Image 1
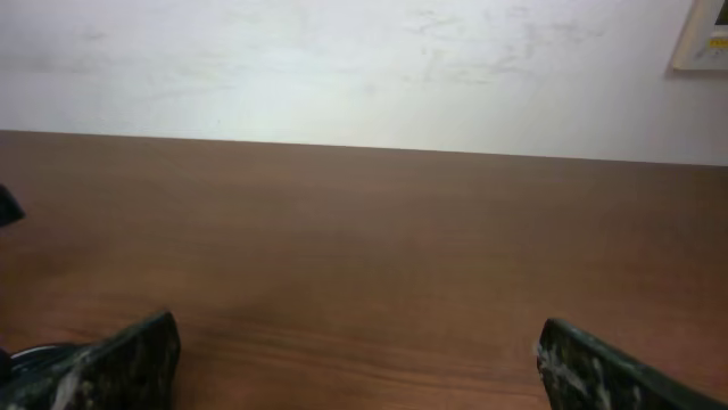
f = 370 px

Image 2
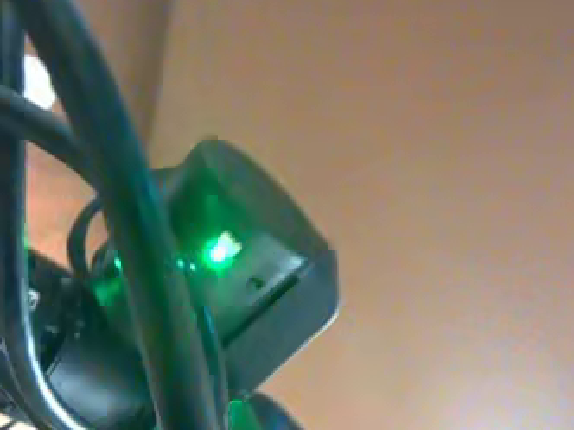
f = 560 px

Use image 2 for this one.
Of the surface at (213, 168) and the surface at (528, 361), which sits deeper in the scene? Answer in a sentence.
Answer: The surface at (528, 361) is deeper.
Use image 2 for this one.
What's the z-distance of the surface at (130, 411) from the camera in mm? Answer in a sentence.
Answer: The surface at (130, 411) sits about 196 millimeters away.
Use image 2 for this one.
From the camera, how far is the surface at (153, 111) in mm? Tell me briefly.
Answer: Depth: 781 millimeters.
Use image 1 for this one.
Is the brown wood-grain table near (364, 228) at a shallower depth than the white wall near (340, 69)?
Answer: Yep
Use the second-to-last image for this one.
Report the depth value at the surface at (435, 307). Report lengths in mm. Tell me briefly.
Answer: About 323 millimeters.
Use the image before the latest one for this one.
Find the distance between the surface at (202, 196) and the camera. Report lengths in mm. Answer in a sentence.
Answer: It's 495 millimeters away.
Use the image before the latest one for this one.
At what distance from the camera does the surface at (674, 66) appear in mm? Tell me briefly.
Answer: Looks like 500 millimeters.
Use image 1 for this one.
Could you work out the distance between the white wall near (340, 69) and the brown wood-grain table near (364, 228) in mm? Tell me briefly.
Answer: Around 281 millimeters, point to point.
